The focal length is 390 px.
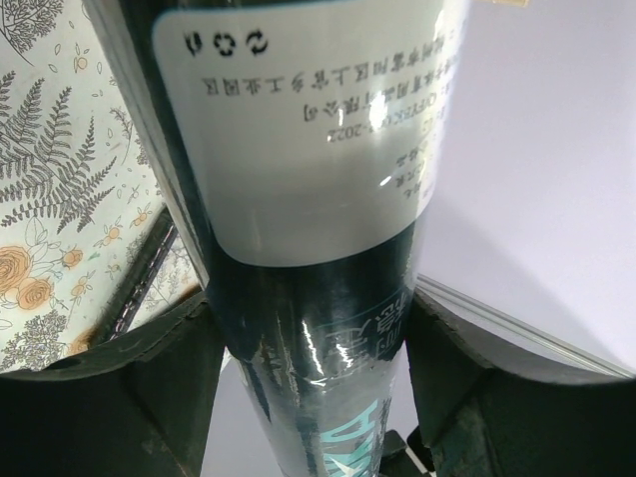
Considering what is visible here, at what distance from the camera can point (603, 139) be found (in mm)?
588

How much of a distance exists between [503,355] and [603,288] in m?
0.910

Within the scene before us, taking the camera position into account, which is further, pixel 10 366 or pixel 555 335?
pixel 555 335

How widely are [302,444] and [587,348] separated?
1.083 meters

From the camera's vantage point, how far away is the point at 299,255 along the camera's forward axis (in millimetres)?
78

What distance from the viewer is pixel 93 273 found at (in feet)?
1.198

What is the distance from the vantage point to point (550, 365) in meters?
0.074

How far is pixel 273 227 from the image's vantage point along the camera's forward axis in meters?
0.074

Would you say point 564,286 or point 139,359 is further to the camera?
point 564,286

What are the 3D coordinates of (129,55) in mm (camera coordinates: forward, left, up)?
(60, 29, 28)

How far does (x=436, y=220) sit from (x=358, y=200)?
0.867m

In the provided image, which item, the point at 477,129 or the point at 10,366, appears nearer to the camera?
the point at 10,366

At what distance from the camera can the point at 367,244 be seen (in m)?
0.082

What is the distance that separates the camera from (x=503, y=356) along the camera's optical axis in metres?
0.080

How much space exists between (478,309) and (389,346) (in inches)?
40.39

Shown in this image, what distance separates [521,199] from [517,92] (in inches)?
8.68

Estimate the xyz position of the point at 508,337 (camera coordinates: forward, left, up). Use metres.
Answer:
(1.014, -0.502, -0.261)

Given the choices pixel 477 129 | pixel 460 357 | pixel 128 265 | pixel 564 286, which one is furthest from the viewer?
pixel 564 286

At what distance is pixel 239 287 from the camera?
0.088 meters

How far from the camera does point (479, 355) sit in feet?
0.266

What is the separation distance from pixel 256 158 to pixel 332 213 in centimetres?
1.8

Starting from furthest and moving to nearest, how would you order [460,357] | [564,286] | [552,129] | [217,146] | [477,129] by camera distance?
[564,286]
[477,129]
[552,129]
[460,357]
[217,146]

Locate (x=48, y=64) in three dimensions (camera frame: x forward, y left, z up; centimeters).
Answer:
(24.8, 17.3, 11.1)
